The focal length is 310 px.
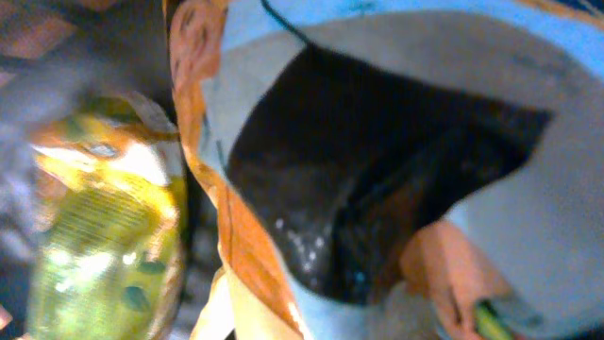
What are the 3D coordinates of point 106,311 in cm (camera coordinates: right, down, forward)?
(-7.9, 5.6, 12.1)

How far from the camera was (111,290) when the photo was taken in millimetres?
121

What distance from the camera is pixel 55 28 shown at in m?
0.119

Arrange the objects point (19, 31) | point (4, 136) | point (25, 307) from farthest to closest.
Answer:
point (25, 307) > point (4, 136) > point (19, 31)

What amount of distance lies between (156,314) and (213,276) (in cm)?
4.0

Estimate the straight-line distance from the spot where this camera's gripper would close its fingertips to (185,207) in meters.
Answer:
0.063

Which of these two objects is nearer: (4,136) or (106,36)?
(106,36)

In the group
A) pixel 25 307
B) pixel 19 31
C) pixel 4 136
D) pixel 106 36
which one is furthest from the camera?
pixel 25 307

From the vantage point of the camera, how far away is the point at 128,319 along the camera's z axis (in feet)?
0.408

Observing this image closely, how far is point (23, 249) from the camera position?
173mm

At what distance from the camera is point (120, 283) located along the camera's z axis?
4.75 inches

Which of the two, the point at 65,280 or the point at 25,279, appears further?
the point at 25,279

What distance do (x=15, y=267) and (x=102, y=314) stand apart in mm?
99

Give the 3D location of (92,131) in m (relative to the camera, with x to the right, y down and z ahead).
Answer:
(-0.075, -0.014, 0.107)

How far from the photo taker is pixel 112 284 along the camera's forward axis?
0.120 metres

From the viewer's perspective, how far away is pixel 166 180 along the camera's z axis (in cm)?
11.7

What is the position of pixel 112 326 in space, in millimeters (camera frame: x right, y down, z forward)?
(-77, 63, 123)

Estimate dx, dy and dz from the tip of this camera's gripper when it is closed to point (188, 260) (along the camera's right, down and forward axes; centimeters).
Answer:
(-6.2, 1.5, 7.0)

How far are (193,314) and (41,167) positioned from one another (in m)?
0.110

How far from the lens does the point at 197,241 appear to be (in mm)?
162

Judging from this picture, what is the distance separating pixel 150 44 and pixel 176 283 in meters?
0.107

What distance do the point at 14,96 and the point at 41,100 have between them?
1.1 cm

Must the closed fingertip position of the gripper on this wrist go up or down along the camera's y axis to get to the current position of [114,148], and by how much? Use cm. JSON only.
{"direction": "up", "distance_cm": 4.2}

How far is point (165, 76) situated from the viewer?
0.455 feet

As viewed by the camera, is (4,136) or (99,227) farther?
(4,136)
